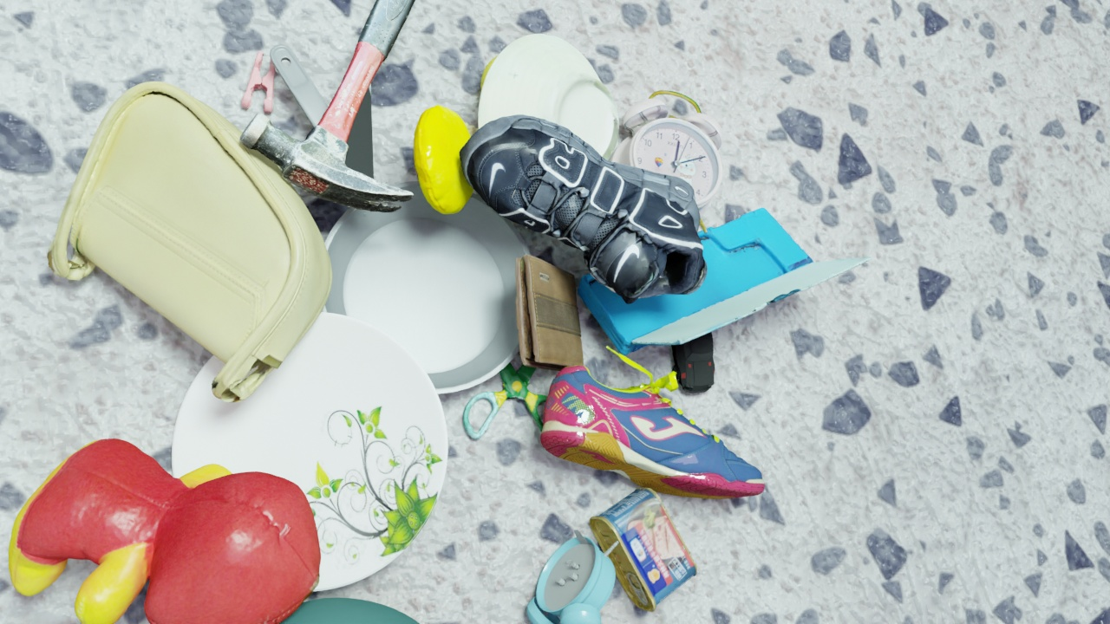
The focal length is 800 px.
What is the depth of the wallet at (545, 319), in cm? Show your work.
Edge pixels: (542, 259), (551, 369)
Actual size across the line of sight ≈ 10.3 cm
Size in pixels = √((551 − 542)² + (369 − 259)²) = 110 px
Depth = focal length × actual size ÷ size in pixels = 800 × 10.3 ÷ 110 = 74.9 cm
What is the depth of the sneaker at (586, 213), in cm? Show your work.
Edge pixels: (478, 128), (703, 281)
Actual size across the line of sight ≈ 23.9 cm
Size in pixels = √((703 − 478)² + (281 − 128)²) = 272 px
Depth = focal length × actual size ÷ size in pixels = 800 × 23.9 ÷ 272 = 70.3 cm
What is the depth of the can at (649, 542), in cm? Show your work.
Edge pixels: (616, 503), (668, 595)
Actual size across the line of sight ≈ 10.1 cm
Size in pixels = √((668 − 616)² + (595 − 503)²) = 106 px
Depth = focal length × actual size ÷ size in pixels = 800 × 10.1 ÷ 106 = 76.2 cm
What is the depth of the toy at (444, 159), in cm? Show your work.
Edge pixels: (439, 105), (445, 214)
Actual size across the line of sight ≈ 9.7 cm
Size in pixels = √((445 − 439)² + (214 − 105)²) = 109 px
Depth = focal length × actual size ÷ size in pixels = 800 × 9.7 ÷ 109 = 71.2 cm
